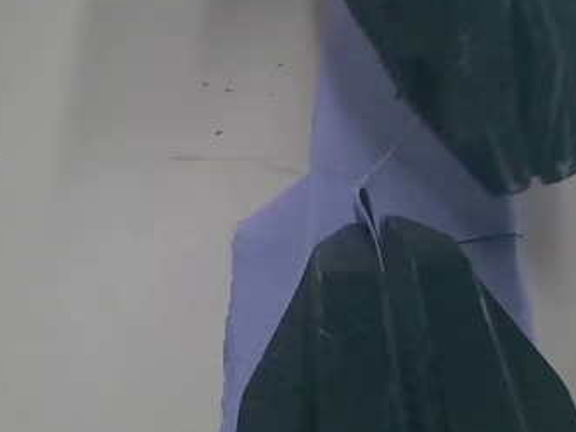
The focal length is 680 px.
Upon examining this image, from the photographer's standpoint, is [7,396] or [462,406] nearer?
[462,406]

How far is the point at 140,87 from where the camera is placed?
0.130 meters

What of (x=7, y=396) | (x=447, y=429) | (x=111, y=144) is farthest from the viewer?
(x=111, y=144)

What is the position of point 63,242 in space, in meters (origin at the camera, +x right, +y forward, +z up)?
(-0.036, 0.112, -0.004)

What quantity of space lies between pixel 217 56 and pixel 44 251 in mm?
51

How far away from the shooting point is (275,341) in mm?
77

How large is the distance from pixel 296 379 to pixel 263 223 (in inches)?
1.81

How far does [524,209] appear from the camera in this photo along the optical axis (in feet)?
0.368

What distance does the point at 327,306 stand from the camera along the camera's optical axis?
75 mm

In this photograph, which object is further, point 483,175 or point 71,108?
point 71,108

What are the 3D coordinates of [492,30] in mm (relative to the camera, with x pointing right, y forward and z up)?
(22, 72, 20)

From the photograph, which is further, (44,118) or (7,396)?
(44,118)

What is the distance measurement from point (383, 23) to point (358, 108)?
4.4 cm

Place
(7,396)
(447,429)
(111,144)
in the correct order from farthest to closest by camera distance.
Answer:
(111,144)
(7,396)
(447,429)

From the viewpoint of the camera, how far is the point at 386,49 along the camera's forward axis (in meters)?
0.084

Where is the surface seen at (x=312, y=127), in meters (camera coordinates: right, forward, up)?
(0.005, 0.123, 0.016)

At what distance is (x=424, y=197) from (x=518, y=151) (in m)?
0.034

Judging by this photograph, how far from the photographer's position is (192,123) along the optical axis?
124mm

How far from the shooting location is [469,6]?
71 mm

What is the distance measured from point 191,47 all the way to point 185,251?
0.047 m

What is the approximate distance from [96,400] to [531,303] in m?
0.066

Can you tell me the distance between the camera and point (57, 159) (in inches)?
4.74

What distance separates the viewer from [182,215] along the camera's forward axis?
114 mm
